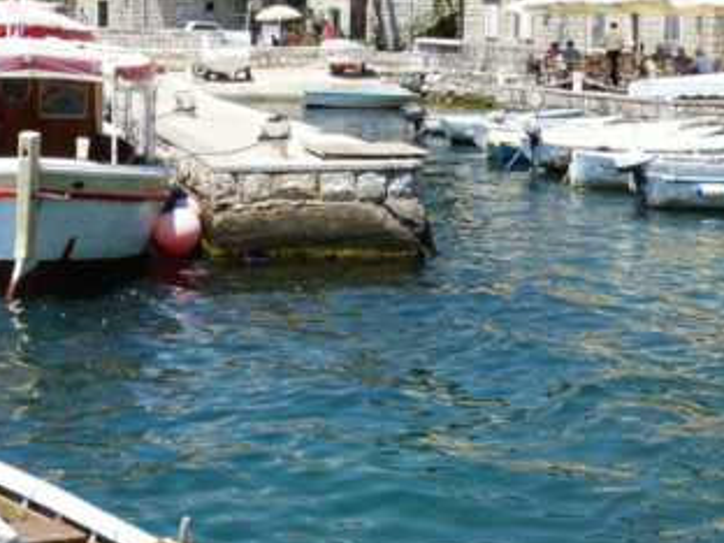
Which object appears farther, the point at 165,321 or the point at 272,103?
the point at 272,103

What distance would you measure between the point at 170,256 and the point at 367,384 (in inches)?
235

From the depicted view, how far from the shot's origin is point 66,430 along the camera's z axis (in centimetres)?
1274

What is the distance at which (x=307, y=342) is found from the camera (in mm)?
16012

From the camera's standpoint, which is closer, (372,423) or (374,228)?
(372,423)

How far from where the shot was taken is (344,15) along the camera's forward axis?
6624 centimetres

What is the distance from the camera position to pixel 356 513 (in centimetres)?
1085

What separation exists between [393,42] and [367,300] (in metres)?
44.6

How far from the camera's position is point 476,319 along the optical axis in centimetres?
1742

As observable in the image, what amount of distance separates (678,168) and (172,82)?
22.9 m

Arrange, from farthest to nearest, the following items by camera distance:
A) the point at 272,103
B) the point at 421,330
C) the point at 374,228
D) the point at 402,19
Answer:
the point at 402,19
the point at 272,103
the point at 374,228
the point at 421,330

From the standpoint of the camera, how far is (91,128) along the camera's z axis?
66.1 feet

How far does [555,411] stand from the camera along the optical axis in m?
13.6

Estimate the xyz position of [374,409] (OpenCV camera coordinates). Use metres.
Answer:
(0.11, 1.16, 13.60)

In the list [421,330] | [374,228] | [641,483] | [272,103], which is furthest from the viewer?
[272,103]

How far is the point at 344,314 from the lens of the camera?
17392 millimetres

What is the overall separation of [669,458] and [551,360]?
3.36m

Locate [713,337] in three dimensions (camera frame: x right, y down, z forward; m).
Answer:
(3.67, 0.69, 16.84)

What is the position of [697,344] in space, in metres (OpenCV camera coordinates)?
(3.42, 0.74, 16.48)

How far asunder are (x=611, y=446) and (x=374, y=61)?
40.9m

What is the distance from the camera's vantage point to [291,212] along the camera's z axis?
19684 millimetres

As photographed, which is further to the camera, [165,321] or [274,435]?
[165,321]

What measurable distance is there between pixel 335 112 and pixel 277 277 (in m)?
25.2
